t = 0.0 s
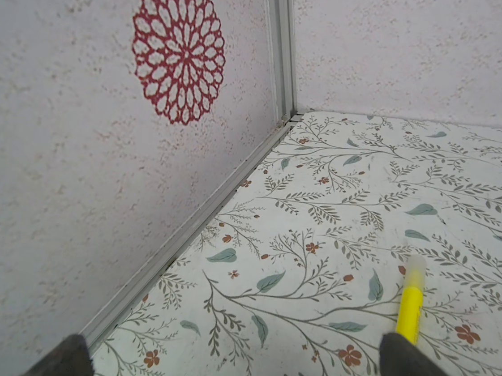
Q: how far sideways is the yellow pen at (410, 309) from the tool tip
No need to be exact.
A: right 14 cm
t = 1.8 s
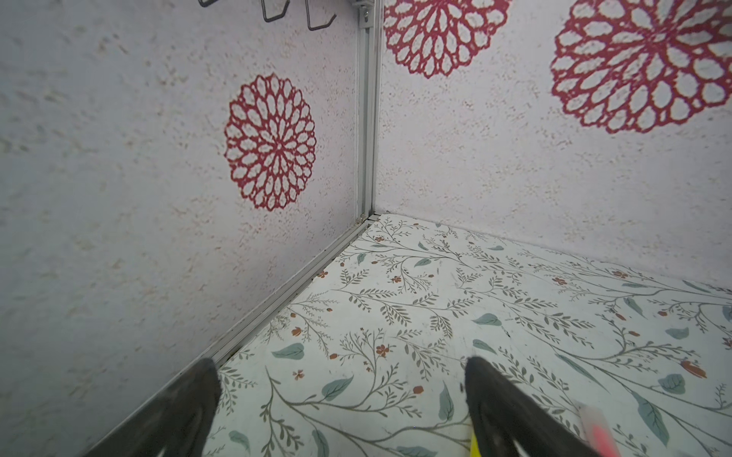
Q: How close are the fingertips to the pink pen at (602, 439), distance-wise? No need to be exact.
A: 24 cm
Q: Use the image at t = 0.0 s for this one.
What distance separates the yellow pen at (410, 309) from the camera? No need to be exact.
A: 24 cm
